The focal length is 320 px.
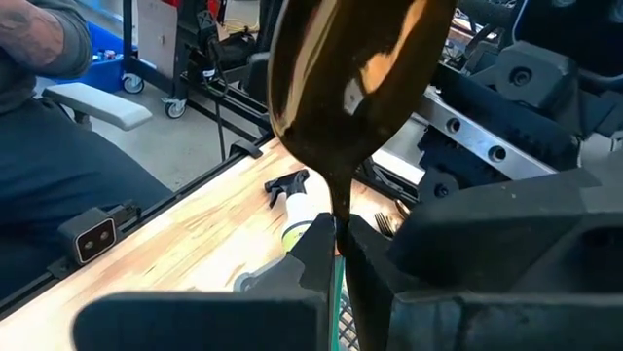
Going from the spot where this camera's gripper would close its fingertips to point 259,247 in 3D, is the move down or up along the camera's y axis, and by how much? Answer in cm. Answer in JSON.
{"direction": "down", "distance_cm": 8.5}

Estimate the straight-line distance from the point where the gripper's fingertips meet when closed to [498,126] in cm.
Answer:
7.3

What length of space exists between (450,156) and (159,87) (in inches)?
78.93

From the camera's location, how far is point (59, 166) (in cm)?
54.9

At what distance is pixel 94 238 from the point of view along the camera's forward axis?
13.65 inches

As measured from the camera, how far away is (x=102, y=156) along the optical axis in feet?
1.964

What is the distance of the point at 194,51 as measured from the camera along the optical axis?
0.707 meters

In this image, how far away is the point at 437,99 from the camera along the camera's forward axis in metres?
0.131

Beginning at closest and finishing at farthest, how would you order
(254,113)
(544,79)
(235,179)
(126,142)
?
(544,79), (235,179), (254,113), (126,142)

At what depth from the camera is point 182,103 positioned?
184.9 cm

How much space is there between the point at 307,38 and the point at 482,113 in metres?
0.080

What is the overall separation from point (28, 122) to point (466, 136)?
739 mm

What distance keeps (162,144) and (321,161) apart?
1.741 metres

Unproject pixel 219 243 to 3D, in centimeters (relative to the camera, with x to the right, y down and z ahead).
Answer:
(-12.5, 9.5, 43.6)

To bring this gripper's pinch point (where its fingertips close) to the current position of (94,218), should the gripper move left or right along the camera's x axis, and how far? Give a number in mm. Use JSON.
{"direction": "left", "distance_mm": 247}

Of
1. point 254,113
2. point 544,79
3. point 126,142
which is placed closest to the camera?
point 544,79

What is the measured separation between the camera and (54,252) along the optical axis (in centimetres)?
50.7

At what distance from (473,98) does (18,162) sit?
68.1cm

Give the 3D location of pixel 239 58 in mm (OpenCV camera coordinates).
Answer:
(-487, -797, 2185)

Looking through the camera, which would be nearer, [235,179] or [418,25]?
[418,25]

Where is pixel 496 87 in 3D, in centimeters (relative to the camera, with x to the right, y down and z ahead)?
(7.2, -3.4, 12.2)

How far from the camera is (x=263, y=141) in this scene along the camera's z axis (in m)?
0.670

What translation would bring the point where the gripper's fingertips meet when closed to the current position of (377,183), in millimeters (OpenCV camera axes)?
(126, 1, 541)

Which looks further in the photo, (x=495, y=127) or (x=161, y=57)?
(x=161, y=57)

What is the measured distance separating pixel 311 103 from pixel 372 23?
0.027 metres

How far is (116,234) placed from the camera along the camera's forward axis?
14.83 inches

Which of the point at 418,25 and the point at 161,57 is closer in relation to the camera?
the point at 418,25
